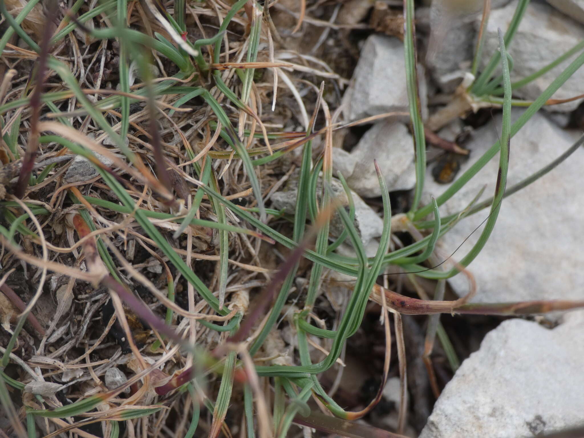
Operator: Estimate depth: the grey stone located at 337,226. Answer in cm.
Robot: ~12.0 cm
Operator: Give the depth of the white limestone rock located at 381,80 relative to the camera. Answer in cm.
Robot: ~13.1 cm
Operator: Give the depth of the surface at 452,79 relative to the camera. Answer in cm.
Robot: ~13.4 cm
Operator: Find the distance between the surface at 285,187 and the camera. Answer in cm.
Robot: ~12.6 cm
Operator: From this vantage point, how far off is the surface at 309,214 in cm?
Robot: ~11.8 cm
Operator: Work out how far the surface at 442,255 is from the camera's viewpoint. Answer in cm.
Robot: ~12.8 cm
